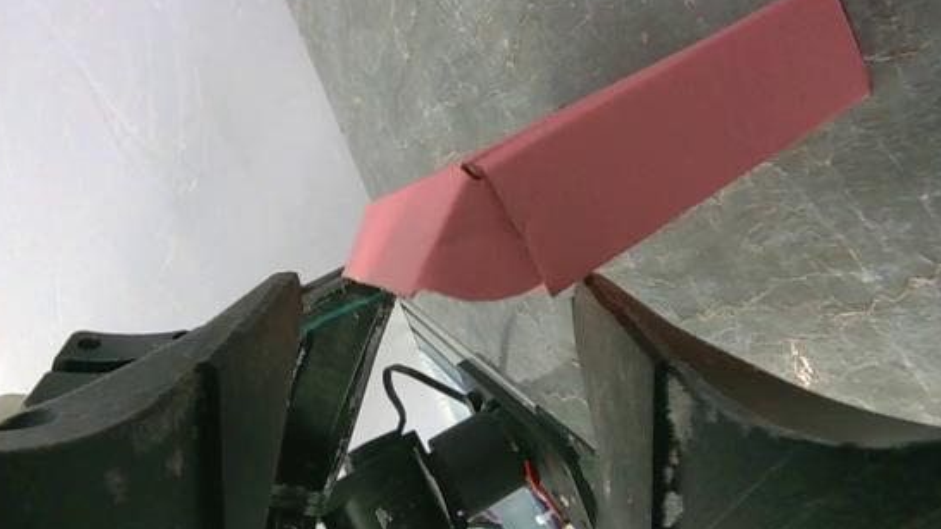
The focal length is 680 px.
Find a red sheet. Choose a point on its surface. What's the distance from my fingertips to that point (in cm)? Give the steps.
Where the fingertips would meet: at (434, 288), depth ≈ 14.9 cm
Red sheet: at (529, 214), depth ≈ 11.4 cm
Ahead = object depth - fingertip depth = 11.4 - 14.9 = -3.5 cm
Right of the fingertips ≈ 1.7 cm
Down from the fingertips ≈ -1.7 cm
Distance = √(ahead² + right² + down²) = √((-3.5)² + 1.7² + (-1.7)²) = 4.2 cm
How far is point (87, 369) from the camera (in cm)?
22.4
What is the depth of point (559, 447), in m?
0.421
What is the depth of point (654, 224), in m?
0.120
